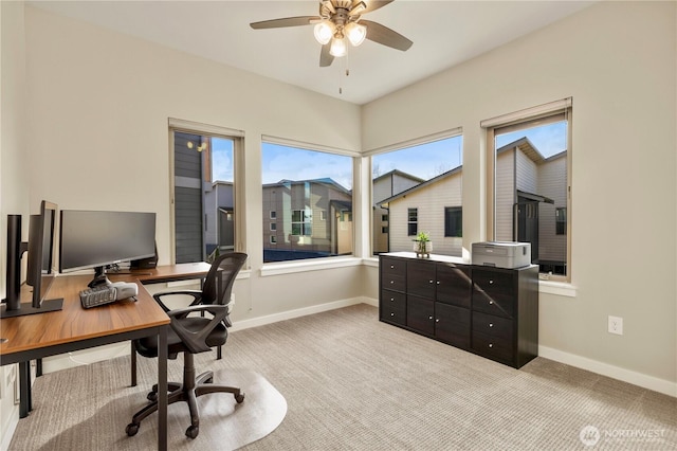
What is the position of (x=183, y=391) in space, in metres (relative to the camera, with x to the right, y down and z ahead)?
(-0.98, 1.04, 2.09)

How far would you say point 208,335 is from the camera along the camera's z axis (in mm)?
2049

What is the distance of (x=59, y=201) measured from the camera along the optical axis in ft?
9.02

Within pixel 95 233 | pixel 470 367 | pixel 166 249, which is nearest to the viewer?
pixel 95 233

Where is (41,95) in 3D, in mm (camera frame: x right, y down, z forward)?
(-2391, -1044, 2676)

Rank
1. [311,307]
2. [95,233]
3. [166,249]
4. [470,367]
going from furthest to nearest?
[311,307] > [166,249] > [470,367] > [95,233]

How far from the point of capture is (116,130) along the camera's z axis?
2998 mm

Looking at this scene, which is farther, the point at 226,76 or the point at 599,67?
the point at 226,76

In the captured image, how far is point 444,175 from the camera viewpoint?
398 cm

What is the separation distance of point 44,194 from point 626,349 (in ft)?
15.5

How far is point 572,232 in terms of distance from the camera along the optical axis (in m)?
2.82

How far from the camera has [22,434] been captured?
6.26 feet

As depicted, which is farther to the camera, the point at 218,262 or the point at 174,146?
the point at 174,146

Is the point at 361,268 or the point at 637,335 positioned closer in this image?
the point at 637,335

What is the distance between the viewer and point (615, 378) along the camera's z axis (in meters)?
2.57

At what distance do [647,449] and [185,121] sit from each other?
4.25m

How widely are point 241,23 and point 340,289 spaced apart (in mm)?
3298

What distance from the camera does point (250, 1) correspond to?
256cm

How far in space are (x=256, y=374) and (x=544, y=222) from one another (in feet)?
9.55

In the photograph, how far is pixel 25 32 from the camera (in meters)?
2.61

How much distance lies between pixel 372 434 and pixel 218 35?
3405 mm

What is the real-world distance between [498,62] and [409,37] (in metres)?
0.96

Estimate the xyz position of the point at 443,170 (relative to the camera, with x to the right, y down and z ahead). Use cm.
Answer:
(127, -66, 400)
